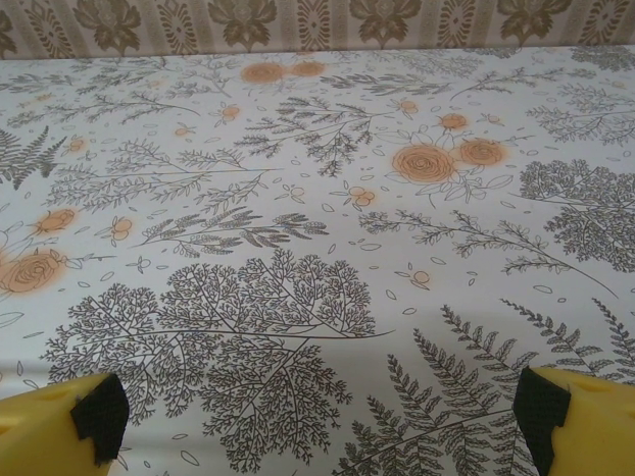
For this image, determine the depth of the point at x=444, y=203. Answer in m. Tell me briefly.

Approximately 0.238 m.

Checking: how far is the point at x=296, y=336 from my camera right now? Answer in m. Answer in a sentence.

The camera is 0.185 m from the point at x=296, y=336.

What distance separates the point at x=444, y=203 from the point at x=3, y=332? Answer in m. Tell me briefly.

0.244 m or so.

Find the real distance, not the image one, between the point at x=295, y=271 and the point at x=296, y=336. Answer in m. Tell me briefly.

Just about 0.038 m.

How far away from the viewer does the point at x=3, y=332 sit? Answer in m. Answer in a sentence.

The camera is 0.193 m from the point at x=3, y=332.

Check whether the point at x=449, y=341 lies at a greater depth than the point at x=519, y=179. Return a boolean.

False

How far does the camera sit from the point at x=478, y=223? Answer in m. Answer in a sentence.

Its depth is about 0.226 m.

